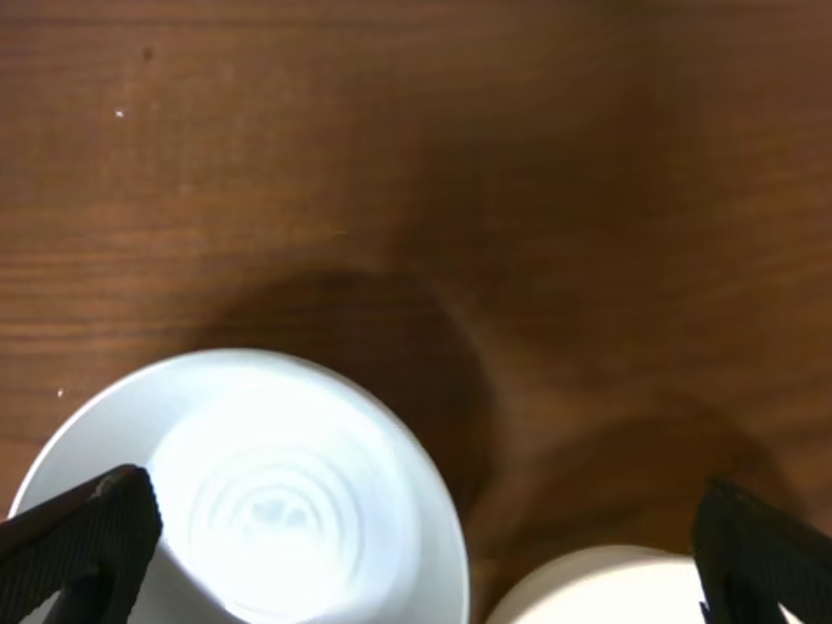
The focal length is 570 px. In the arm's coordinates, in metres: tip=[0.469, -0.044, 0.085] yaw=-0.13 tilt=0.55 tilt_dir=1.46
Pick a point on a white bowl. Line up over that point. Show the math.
White bowl: pixel (313, 535)
Where the gripper would land: (419, 473)
Error right in the image ≈ -0.035 m
Error up in the image ≈ -0.028 m
Image right, in the arm's axes = (cos(yaw), sin(yaw)) = (cos(-0.13), sin(-0.13)) = (0.992, -0.130)
Image up, in the arm's axes = (-sin(yaw), cos(yaw)) = (0.130, 0.992)
Move = error right * image right + error up * image up = -0.035 * (0.992, -0.130) + (-0.028) * (0.130, 0.992) = (-0.038, -0.023) m
Target = tip + move = (0.469, -0.044) + (-0.038, -0.023) = (0.431, -0.067) m
Length of the move = sqrt((-0.038)^2 + (-0.023)^2) = 0.044 m
Lined up before the move (within 0.02 m)? 0.044 >= 0.02, so no
